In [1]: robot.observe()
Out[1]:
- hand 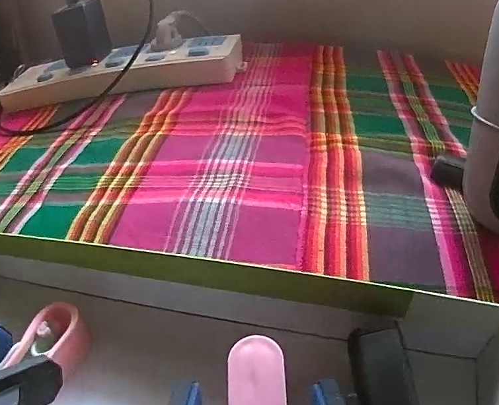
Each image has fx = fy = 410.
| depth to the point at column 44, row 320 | 145 millimeters. |
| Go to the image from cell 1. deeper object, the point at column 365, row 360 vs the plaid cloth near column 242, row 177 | The plaid cloth near column 242, row 177. |
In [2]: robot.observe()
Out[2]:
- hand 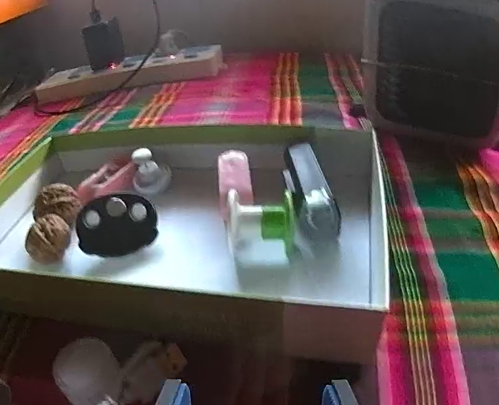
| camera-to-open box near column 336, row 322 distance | 137 millimeters. |
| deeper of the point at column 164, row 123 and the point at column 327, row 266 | The point at column 164, row 123. |
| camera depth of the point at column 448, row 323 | 164 millimeters. |
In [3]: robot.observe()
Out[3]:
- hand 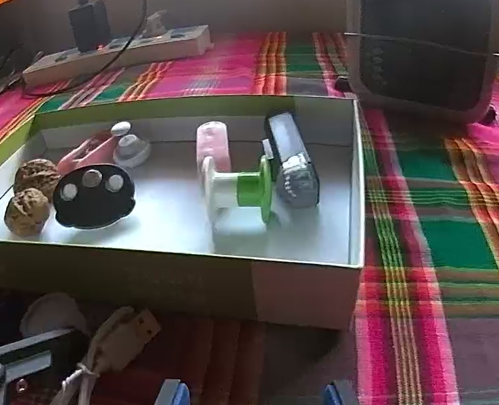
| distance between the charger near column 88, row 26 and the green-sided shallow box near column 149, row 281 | 455 millimeters. |
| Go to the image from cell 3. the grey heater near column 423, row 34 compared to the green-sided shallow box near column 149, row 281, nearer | The green-sided shallow box. |
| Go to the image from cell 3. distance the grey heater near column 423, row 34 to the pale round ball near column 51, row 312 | 285 millimeters. |
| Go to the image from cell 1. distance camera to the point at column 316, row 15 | 430 millimeters. |
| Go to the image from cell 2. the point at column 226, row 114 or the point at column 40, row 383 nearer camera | The point at column 40, row 383. |
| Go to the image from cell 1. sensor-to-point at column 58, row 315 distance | 148 millimeters. |
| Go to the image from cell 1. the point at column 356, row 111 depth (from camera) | 296 millimeters. |
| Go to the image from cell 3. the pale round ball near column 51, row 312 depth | 151 millimeters. |
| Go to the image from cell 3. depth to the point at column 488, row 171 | 239 millimeters. |
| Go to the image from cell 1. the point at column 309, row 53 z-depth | 401 millimeters. |
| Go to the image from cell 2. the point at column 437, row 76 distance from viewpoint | 266 millimeters. |
